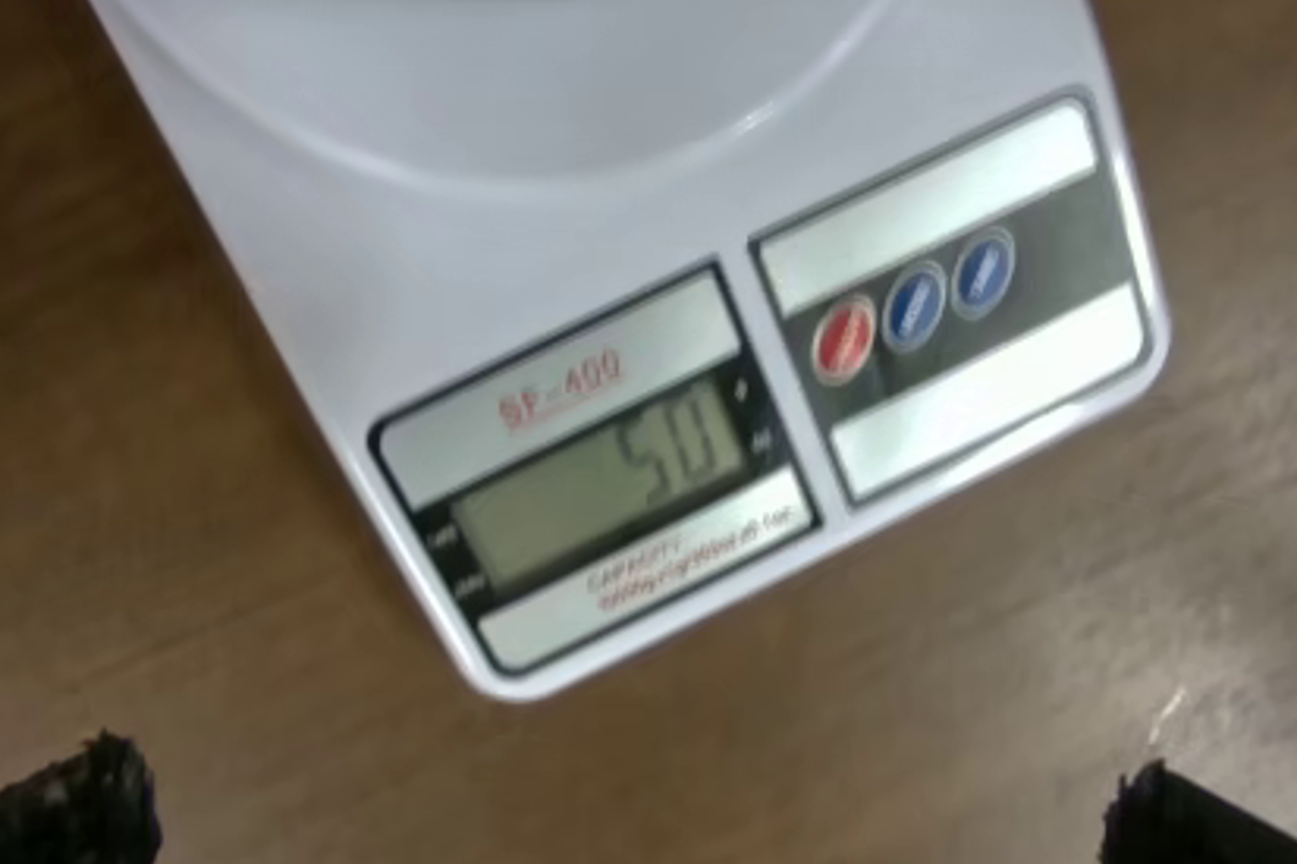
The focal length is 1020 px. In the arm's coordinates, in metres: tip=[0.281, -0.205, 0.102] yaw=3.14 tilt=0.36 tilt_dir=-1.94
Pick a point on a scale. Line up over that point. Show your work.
Scale: at (679, 208)
Spot straight below the gripper: (575, 579)
Error right in the picture: about 0.017 m
Error up in the picture: about 0.066 m
Picture right, in the arm's axes = (cos(yaw), sin(yaw)) = (cos(3.14), sin(3.14)) = (-1.000, 0.002)
Picture up, in the arm's axes = (-sin(yaw), cos(yaw)) = (-0.002, -1.000)
Move = error right * picture right + error up * picture up = 0.017 * (-1.000, 0.002) + 0.066 * (-0.002, -1.000) = (-0.017, -0.066) m
New position = tip + move = (0.281, -0.205) + (-0.017, -0.066) = (0.264, -0.271) m
Distance to move = sqrt((-0.017)^2 + (-0.066)^2) = 0.068 m
Lined up already (within 0.02 m)? 0.068 >= 0.02, so no
